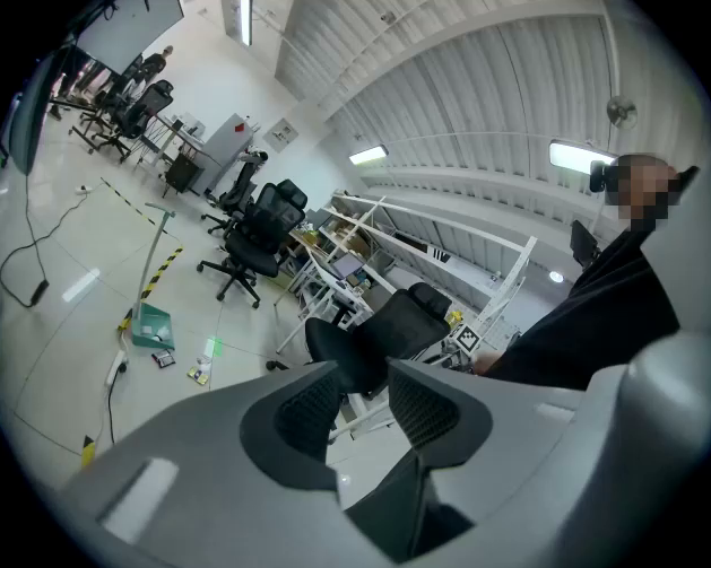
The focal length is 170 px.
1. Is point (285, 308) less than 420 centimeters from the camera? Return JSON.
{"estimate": true}
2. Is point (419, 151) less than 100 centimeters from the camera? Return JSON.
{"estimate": false}
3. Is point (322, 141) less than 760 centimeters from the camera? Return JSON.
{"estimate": true}
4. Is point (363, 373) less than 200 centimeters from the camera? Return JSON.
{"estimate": true}
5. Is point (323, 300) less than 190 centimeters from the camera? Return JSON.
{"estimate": true}
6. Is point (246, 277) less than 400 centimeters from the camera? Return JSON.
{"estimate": true}
